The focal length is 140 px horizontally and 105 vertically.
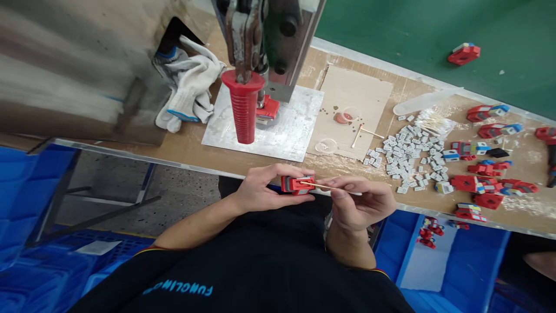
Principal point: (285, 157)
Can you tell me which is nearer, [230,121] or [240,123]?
[240,123]

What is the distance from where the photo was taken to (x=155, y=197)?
3.116ft

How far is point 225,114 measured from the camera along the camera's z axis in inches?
10.11

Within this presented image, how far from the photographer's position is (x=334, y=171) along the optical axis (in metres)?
0.303

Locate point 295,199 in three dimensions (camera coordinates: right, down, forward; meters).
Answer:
(0.013, 0.075, 0.185)

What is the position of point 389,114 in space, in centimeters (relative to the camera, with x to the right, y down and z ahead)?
(24.1, -13.2, 31.5)

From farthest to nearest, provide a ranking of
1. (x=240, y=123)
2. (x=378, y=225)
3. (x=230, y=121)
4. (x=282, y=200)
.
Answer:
(x=378, y=225) > (x=230, y=121) > (x=282, y=200) > (x=240, y=123)

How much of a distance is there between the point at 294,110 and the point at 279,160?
5.42 inches

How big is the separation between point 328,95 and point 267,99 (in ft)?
0.585

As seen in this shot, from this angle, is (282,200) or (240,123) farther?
(282,200)

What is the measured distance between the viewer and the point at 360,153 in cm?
30.6

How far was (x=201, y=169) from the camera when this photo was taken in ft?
0.889

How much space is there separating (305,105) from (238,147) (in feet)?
0.572

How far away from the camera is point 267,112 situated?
0.181 metres

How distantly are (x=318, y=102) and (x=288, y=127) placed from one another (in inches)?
3.66

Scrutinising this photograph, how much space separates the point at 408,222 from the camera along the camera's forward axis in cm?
49.8

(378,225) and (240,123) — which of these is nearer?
(240,123)

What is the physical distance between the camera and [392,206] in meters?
0.154

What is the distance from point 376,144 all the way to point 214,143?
0.347 metres

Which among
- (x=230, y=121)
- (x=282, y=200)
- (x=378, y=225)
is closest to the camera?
(x=282, y=200)

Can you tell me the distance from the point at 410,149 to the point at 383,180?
11.4 cm

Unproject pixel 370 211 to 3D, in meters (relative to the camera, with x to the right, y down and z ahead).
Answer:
(0.101, 0.085, 0.161)

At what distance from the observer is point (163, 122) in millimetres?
234
